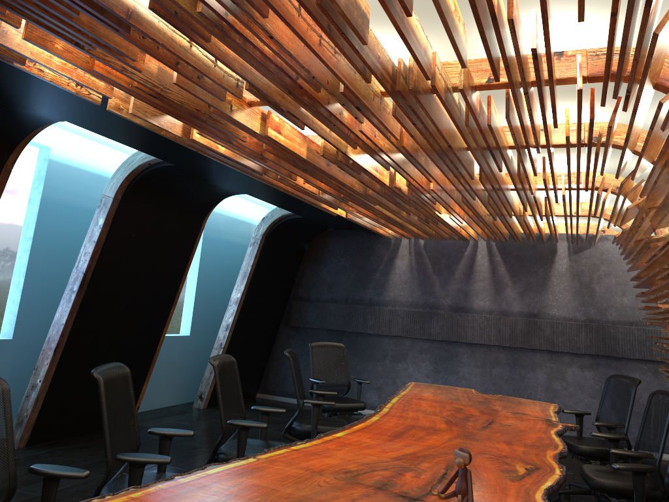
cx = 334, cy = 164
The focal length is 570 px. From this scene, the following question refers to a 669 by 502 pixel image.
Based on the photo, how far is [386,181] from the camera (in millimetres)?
5783

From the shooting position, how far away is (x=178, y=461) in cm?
596

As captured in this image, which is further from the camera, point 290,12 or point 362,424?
point 362,424

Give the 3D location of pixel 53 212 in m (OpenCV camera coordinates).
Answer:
(-3.42, 0.58, 6.96)

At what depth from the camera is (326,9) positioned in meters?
2.49

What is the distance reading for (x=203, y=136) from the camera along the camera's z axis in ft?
15.0

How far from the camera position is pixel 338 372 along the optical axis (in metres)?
7.38

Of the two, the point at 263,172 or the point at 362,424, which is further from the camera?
the point at 263,172

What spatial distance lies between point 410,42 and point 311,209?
5787mm

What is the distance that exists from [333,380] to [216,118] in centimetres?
443

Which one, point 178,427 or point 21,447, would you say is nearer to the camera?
point 21,447

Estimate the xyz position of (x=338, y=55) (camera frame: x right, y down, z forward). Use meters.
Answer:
(0.02, -0.60, 3.17)

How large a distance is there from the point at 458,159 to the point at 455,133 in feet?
0.96

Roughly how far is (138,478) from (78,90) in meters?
2.41

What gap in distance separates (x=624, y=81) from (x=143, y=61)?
2.81 m

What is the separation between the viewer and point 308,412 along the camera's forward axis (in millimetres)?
9243

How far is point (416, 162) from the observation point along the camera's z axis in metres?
4.83

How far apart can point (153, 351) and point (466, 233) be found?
5.01m

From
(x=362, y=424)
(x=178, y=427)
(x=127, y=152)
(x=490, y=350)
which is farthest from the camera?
(x=490, y=350)

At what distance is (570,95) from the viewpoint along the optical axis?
4844mm

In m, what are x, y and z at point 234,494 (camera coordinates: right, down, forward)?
(-0.45, 1.49, 2.58)

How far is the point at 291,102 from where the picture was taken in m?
3.85

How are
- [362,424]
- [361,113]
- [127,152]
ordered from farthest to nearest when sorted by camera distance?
1. [127,152]
2. [362,424]
3. [361,113]
